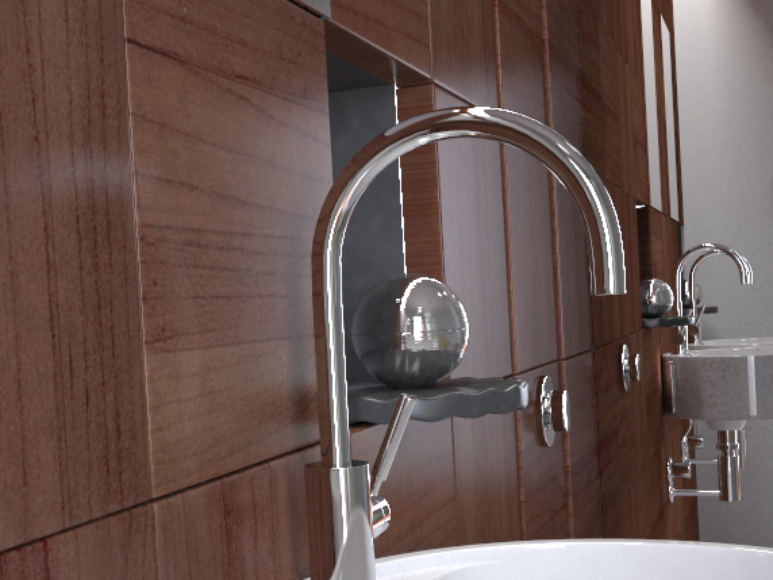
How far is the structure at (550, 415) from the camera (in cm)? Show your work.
Opposite edges: (548, 375), (551, 446)
Physical size: about 9.7 cm
Size in pixels = sqrt((551 - 548)^2 + (446 - 375)^2) = 71 px
Focal length: about 1200 px
Depth = focal length * physical size / size in pixels = 1200 * 9.7 / 71 = 163.9 cm
